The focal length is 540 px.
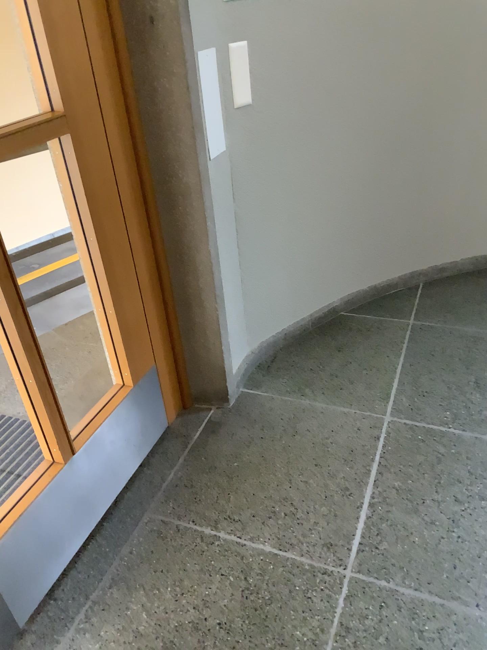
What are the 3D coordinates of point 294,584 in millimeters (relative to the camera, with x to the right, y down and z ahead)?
(147, 756, 1531)

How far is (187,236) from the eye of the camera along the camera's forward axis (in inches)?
73.2

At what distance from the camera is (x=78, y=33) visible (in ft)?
4.61

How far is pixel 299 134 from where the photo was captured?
2213 mm

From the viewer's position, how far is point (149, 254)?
1.88m

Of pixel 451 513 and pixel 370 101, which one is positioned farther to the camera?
pixel 370 101

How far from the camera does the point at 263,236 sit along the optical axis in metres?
2.28

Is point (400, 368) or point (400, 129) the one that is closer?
point (400, 368)

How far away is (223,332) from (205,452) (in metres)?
0.45

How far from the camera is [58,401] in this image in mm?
2305

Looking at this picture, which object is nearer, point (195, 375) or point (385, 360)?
point (195, 375)

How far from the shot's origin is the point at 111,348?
1.82 meters

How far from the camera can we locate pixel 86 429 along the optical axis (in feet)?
5.47

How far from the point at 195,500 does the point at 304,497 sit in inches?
14.5

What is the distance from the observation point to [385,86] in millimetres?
2369

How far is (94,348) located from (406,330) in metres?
1.55

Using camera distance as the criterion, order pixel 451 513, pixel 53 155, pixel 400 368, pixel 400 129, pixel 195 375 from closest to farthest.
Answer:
pixel 53 155, pixel 451 513, pixel 195 375, pixel 400 368, pixel 400 129

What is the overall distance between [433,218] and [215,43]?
1581mm

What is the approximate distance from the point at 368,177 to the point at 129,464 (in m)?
1.66

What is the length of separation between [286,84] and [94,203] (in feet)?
3.21

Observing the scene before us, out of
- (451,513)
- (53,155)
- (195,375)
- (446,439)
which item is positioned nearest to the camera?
(53,155)

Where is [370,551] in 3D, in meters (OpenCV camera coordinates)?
(0.38, 0.69, 1.60)

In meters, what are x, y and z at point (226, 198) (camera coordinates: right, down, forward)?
(-0.06, -0.45, 2.03)
